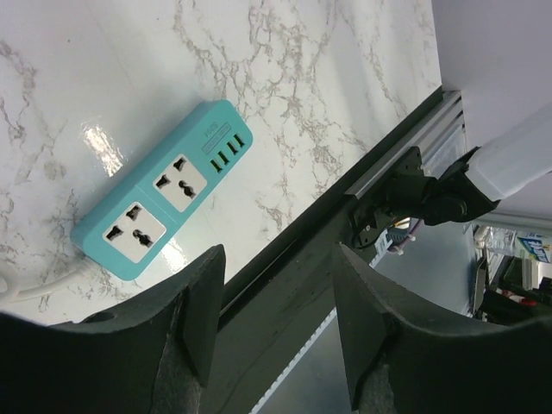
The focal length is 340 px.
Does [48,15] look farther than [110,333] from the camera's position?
Yes

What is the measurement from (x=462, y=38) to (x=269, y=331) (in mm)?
604

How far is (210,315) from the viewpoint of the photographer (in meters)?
0.115

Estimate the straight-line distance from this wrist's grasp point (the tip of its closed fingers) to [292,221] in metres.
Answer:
0.244

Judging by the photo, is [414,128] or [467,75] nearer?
[414,128]

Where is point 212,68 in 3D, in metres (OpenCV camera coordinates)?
(-0.061, -0.124, 0.298)

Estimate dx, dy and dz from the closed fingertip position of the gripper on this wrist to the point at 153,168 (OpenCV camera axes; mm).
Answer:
(-91, -47, 94)

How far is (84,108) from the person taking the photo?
9.25 inches

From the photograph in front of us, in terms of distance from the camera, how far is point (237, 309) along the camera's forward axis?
354 millimetres

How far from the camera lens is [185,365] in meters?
0.088

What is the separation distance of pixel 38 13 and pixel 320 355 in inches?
17.95

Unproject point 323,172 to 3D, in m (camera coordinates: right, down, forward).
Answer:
(0.053, -0.044, 0.419)

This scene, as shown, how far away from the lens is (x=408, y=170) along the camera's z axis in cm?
53.8

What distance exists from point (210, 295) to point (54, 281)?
0.568ft

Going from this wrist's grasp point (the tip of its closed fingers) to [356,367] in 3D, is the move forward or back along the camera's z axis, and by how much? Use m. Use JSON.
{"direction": "back", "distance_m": 0.050}

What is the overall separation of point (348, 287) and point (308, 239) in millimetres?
304

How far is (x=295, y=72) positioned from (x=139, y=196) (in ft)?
0.722

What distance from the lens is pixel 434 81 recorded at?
586 mm

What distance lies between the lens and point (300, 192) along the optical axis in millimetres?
395

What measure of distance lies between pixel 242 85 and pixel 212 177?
0.103 m

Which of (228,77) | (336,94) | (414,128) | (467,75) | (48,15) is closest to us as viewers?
(48,15)

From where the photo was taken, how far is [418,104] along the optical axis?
558 millimetres

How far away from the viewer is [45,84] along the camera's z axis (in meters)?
0.218

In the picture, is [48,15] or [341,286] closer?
[341,286]

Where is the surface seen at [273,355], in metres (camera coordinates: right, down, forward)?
(-0.008, 0.172, 0.394)

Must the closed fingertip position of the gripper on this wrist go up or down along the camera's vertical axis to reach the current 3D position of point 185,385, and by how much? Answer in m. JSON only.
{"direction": "down", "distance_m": 0.027}

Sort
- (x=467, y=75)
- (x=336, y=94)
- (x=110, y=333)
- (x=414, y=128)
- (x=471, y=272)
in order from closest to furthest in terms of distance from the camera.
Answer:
1. (x=110, y=333)
2. (x=336, y=94)
3. (x=414, y=128)
4. (x=467, y=75)
5. (x=471, y=272)
